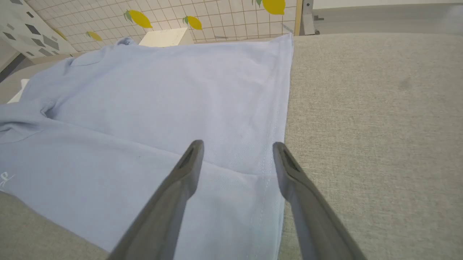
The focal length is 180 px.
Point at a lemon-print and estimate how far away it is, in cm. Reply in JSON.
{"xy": [132, 14], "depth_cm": 79.6}
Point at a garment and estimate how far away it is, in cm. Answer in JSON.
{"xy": [110, 115], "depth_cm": 23.9}
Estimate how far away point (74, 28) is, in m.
0.926
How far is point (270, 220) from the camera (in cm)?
14.0
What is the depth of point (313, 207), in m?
0.067
